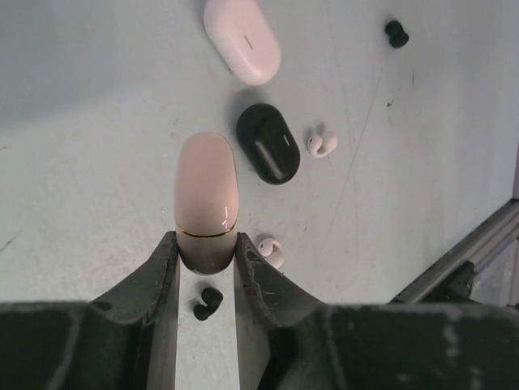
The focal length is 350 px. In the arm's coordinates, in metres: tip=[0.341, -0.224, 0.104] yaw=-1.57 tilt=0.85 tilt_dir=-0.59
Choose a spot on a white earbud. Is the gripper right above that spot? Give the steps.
White earbud: at (321, 144)
Going straight down, the gripper lands at: (134, 198)
Offset right in the picture ≈ 0.163 m
Offset up in the picture ≈ 0.029 m
Picture right, in the arm's axes = (cos(yaw), sin(yaw)) = (cos(-1.57), sin(-1.57)) = (0.001, -1.000)
Picture up, in the arm's axes = (-sin(yaw), cos(yaw)) = (1.000, 0.001)
Move = offset right * picture right + offset up * picture up = 0.163 * (0.001, -1.000) + 0.029 * (1.000, 0.001) = (0.029, -0.163) m
Target = tip + move = (0.341, -0.224) + (0.029, -0.163) = (0.370, -0.387) m
Distance to move = sqrt(0.029^2 + (-0.163)^2) = 0.166 m
Lined up (within 0.02 m)? 0.166 >= 0.02, so no
